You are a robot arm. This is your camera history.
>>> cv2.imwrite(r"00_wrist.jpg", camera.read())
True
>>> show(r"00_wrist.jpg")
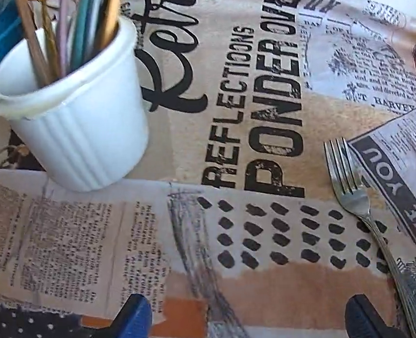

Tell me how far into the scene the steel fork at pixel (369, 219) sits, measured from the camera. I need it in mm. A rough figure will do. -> 180 millimeters
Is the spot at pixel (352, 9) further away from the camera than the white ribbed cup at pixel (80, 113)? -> yes
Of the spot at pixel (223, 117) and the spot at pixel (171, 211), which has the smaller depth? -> the spot at pixel (171, 211)
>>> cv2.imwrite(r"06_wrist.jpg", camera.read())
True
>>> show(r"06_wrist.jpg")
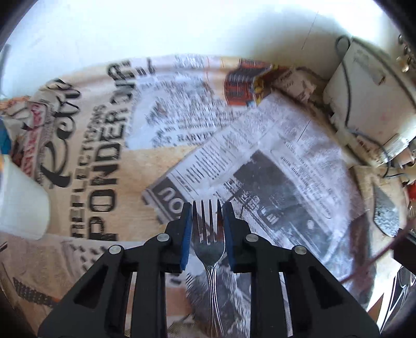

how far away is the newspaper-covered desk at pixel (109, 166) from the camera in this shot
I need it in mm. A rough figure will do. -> 171 millimeters
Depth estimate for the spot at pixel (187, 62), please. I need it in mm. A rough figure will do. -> 215 millimeters
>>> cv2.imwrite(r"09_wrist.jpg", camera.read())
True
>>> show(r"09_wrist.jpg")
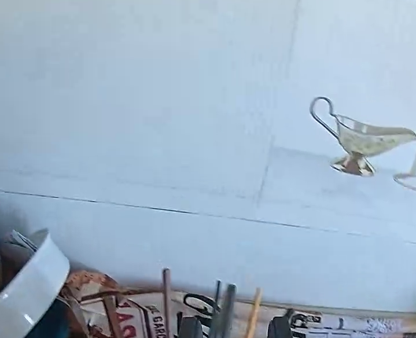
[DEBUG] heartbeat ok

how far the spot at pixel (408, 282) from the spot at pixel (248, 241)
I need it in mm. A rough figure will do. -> 252 millimeters
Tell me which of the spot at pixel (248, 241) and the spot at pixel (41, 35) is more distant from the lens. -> the spot at pixel (248, 241)
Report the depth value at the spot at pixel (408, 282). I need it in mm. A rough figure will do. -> 438 millimeters
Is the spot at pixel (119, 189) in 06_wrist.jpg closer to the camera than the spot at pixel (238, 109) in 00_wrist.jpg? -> yes
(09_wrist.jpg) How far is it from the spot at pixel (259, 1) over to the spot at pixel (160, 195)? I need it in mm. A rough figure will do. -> 237 millimeters
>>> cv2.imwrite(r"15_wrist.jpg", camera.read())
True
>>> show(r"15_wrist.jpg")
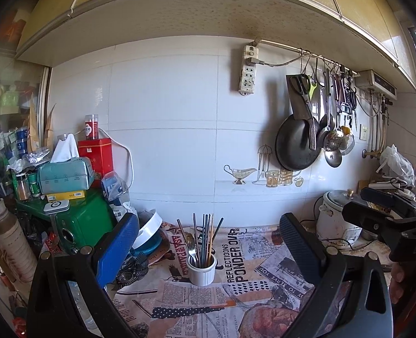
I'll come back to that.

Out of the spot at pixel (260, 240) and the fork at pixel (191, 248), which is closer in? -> the fork at pixel (191, 248)
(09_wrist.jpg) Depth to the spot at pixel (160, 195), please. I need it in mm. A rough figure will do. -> 410 millimeters
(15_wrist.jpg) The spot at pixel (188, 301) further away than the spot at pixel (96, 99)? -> no
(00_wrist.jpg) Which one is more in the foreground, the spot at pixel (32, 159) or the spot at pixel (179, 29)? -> the spot at pixel (32, 159)
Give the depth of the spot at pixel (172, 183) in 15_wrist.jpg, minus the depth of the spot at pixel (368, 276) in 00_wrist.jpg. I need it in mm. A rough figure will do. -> 507 millimeters
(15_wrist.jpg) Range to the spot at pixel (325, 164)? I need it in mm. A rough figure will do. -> 670 millimeters
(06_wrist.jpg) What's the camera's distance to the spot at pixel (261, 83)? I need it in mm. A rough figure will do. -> 290 millimeters
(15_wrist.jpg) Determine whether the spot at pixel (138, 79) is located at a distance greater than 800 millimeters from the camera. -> no
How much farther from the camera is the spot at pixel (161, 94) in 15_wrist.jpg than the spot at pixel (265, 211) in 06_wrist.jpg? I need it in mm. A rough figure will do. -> 410 millimeters
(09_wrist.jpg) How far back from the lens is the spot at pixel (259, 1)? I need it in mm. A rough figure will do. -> 320 millimeters
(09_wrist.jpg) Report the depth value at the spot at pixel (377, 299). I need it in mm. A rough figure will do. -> 452 millimeters
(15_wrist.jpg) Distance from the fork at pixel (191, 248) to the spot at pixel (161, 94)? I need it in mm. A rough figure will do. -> 550 millimeters
